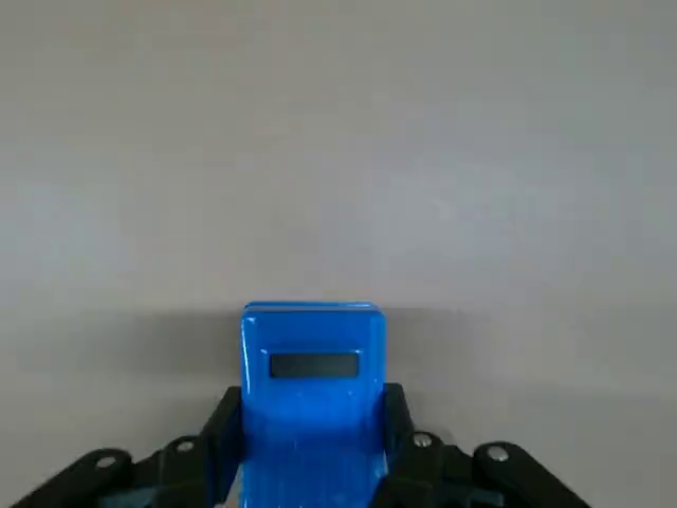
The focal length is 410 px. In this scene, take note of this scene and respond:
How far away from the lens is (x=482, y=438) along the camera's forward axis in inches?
7.80

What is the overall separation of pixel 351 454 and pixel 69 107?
0.753ft

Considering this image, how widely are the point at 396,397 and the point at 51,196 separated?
0.212 metres

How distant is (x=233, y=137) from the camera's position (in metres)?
0.216

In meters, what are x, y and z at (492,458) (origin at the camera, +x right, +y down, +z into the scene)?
(0.037, 0.049, 0.097)

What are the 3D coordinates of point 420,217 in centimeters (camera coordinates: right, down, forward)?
(4.1, -1.9, 20.7)

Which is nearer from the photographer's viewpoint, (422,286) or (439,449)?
(439,449)

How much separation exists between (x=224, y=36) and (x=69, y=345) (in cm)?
18.5

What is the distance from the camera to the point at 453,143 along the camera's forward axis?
208 millimetres

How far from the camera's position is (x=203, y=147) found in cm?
21.7

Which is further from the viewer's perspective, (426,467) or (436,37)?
(436,37)

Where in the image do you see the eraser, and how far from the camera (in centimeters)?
[313,361], 14.0 centimeters

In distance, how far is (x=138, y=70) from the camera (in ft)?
0.726

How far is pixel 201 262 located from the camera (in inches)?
8.43

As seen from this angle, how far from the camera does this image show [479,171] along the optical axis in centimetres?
20.6

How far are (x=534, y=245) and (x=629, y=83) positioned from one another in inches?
3.70

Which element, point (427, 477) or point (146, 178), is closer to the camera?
point (427, 477)

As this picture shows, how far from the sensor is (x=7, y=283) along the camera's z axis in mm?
221
